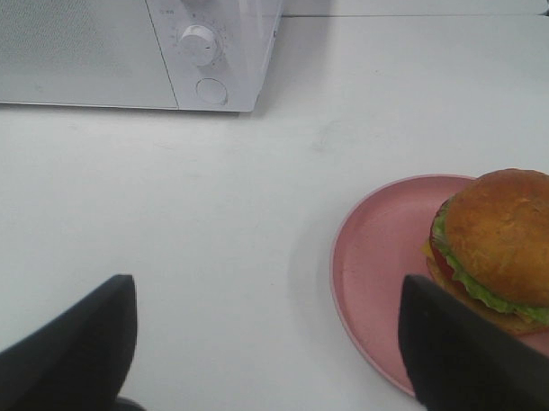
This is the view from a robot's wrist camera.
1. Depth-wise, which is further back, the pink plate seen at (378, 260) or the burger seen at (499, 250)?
the pink plate
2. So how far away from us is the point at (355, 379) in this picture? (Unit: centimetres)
34.3 centimetres
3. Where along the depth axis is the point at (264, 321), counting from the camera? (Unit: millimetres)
378 millimetres
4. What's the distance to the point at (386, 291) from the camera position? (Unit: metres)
0.372 metres
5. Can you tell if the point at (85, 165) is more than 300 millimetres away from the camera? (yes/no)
yes
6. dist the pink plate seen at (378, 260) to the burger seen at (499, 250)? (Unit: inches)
4.4 inches
